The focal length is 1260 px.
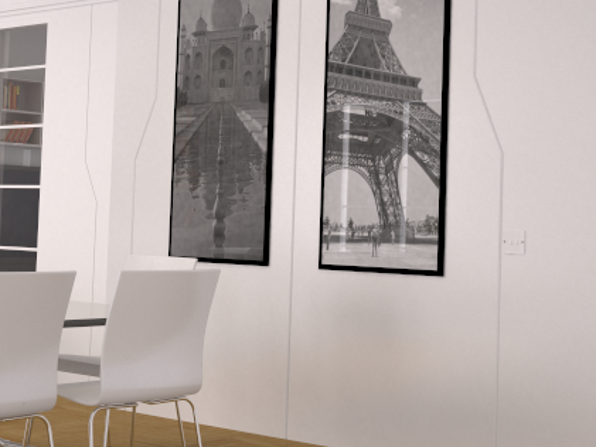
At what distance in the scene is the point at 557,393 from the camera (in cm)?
544

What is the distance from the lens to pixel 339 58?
6317mm

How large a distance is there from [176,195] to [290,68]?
3.54 ft

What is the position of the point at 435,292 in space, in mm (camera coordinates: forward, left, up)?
(5897, -647, -322)

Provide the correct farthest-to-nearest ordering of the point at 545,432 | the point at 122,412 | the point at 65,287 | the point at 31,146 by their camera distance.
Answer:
the point at 31,146 → the point at 122,412 → the point at 545,432 → the point at 65,287

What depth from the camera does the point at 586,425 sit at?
5336 mm

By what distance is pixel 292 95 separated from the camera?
6560mm

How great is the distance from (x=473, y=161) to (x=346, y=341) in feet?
3.80

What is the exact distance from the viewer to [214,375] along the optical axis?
272 inches

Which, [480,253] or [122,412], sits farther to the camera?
[122,412]

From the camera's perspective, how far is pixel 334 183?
20.7 feet

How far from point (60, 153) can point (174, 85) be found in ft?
4.35

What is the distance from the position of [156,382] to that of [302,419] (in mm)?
1956

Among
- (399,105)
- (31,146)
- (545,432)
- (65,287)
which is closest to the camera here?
(65,287)

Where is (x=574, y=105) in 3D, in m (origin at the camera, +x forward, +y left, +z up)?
(5.40, -1.21, 0.52)

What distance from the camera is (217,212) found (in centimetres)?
690

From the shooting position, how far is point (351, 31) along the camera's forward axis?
6261mm

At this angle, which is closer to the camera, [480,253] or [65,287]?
[65,287]

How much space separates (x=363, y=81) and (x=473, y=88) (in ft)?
2.17

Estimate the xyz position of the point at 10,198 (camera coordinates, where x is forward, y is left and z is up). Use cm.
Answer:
(861, 192, 17)

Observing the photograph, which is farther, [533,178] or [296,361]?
[296,361]

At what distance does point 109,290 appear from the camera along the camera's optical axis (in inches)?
297

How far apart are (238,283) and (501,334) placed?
5.58 feet
